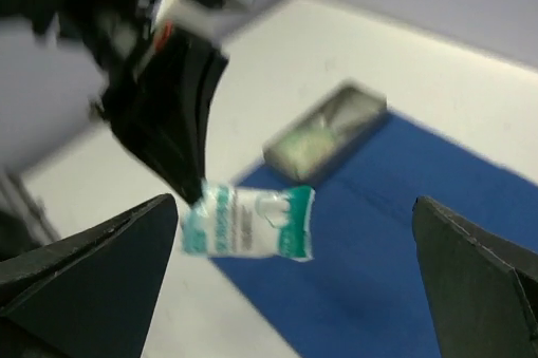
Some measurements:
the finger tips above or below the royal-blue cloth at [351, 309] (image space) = above
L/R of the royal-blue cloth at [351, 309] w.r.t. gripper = right
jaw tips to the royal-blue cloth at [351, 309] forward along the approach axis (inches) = 3.3
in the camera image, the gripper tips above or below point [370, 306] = above
